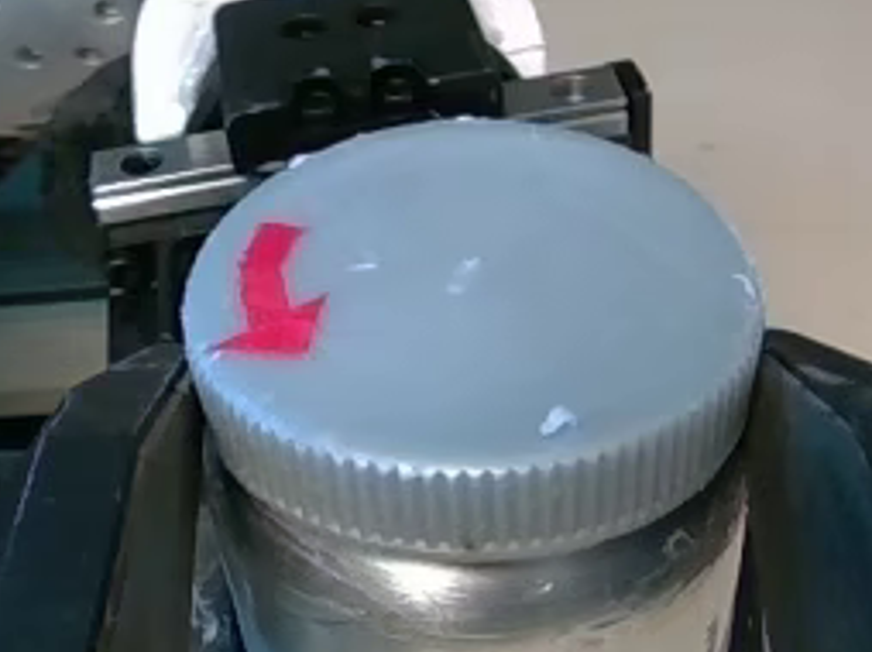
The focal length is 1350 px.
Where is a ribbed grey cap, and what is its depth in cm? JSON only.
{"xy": [472, 338], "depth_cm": 11.3}
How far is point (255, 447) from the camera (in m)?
0.111
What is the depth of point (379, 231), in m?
0.126
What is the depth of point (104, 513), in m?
0.099
